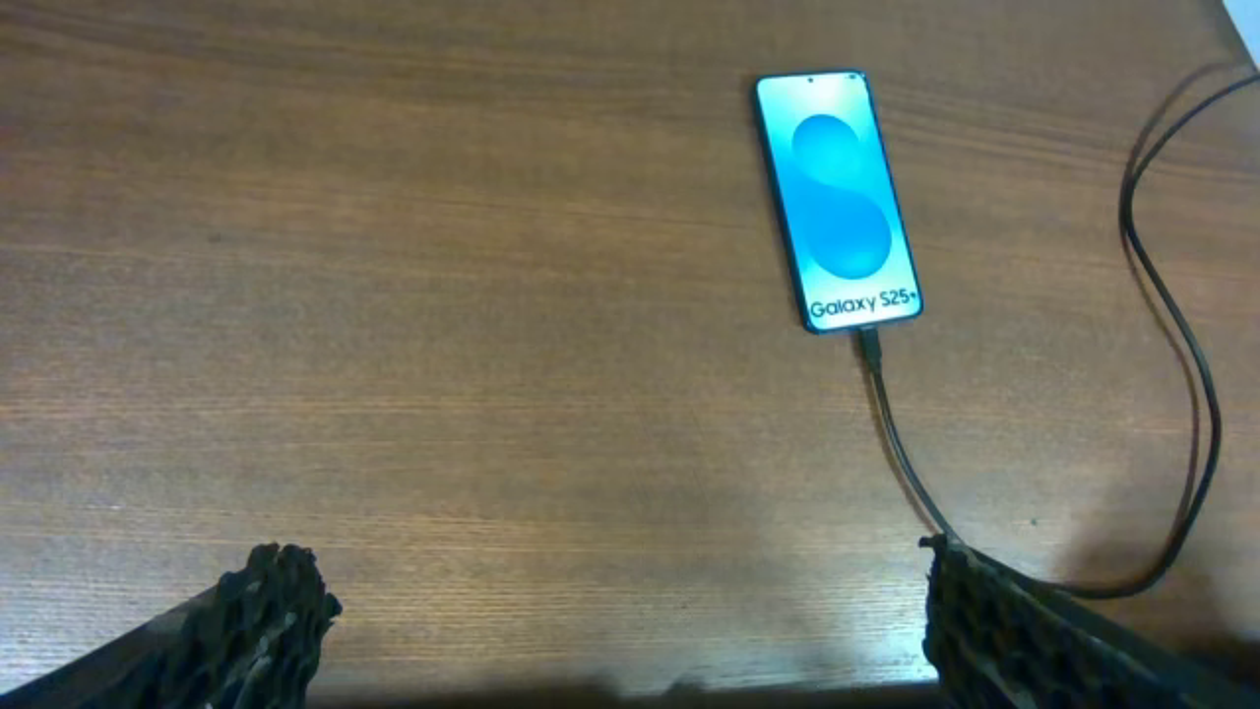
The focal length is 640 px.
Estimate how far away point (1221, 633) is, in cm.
38.7
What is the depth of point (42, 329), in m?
0.290
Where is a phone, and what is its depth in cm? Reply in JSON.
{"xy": [841, 225], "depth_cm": 37.3}
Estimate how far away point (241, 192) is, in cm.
31.7
